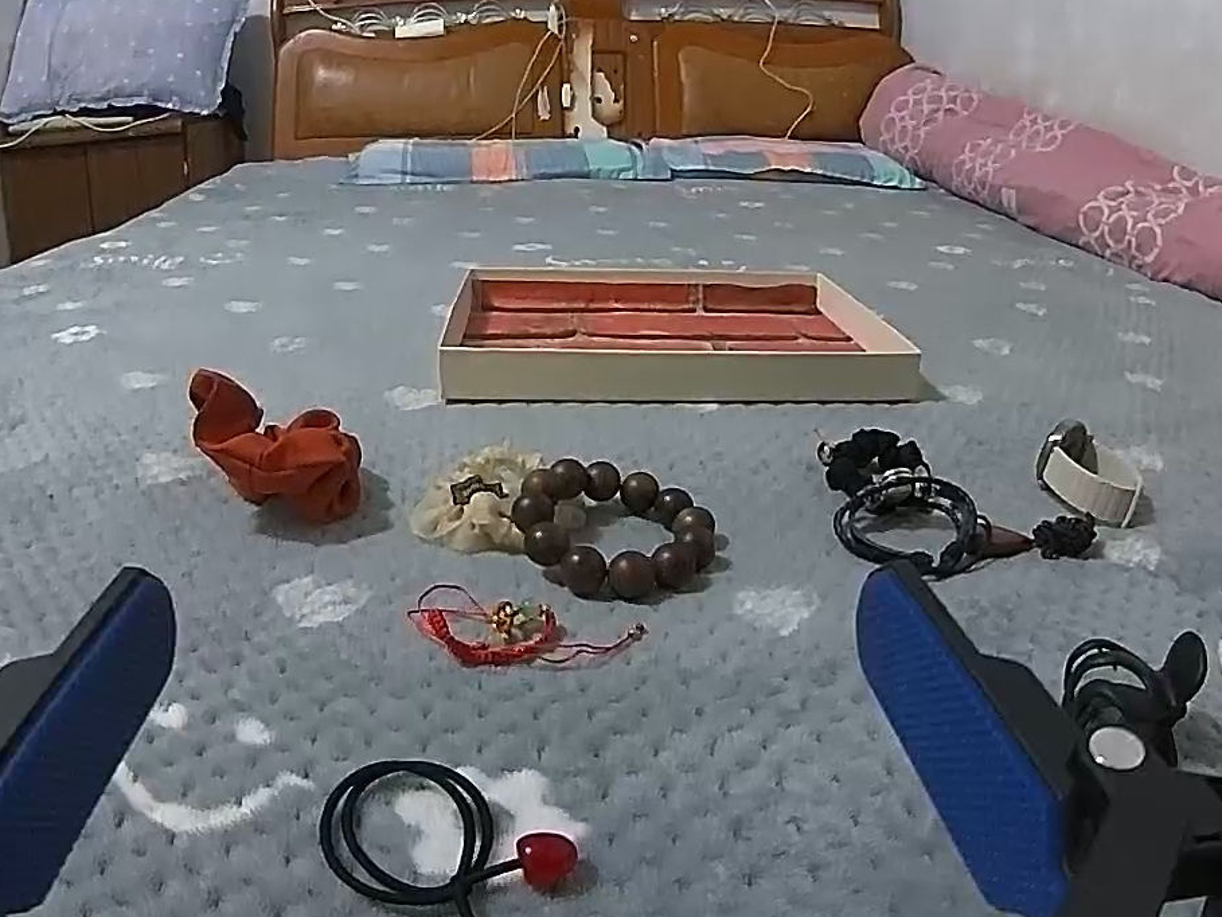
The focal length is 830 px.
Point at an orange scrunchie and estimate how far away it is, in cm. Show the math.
Location: (305, 464)
Opposite edges: (194, 423), (359, 480)
Size in pixels = sqrt((359 - 194)^2 + (480 - 423)^2) = 175 px
Actual size: about 8.5 cm
Distance from the camera = focal length * actual size / size in pixels = 830 * 8.5 / 175 = 40.3 cm
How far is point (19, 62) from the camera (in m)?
1.92
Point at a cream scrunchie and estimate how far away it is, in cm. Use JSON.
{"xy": [484, 526], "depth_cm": 36.6}
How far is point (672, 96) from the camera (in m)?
2.11
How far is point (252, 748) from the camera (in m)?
0.23
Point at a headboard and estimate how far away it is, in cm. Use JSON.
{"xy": [514, 27], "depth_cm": 213.4}
